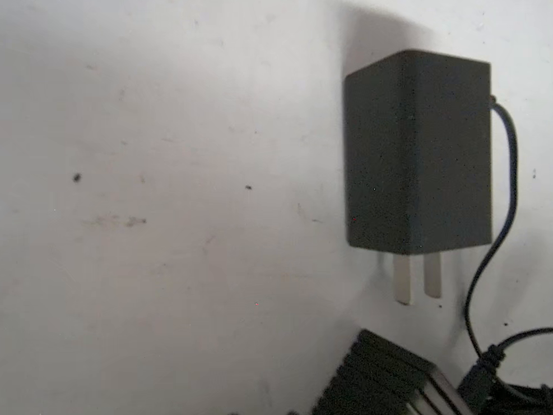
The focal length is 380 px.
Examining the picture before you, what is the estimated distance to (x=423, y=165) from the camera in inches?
3.90

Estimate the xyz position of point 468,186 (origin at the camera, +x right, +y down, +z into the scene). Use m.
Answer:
(0.053, -0.005, 0.107)

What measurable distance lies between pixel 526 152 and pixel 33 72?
174mm

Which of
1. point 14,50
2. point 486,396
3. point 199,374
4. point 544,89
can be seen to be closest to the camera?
point 14,50

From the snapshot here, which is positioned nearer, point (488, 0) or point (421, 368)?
point (421, 368)

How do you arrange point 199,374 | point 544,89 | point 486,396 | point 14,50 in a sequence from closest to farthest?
point 14,50 → point 199,374 → point 486,396 → point 544,89

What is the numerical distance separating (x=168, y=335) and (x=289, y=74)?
72 mm

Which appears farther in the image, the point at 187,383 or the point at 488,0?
the point at 488,0

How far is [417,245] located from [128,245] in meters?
0.07

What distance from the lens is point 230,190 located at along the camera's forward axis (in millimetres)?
99

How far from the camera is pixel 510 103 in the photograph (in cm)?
15.4

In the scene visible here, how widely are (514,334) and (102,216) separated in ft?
0.54

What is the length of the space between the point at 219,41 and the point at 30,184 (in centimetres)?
5.4

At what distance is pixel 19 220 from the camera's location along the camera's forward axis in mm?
77

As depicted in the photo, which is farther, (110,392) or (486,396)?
(486,396)

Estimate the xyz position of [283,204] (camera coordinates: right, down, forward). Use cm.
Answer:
(0.2, -0.1, 10.7)

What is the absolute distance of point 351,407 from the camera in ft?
0.34

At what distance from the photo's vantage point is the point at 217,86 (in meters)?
0.10

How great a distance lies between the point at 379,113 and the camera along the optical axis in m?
0.10

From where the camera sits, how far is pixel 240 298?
0.10 metres

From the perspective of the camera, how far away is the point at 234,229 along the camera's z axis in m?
0.10

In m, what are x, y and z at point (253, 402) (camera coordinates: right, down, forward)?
(-0.007, 0.051, 0.104)
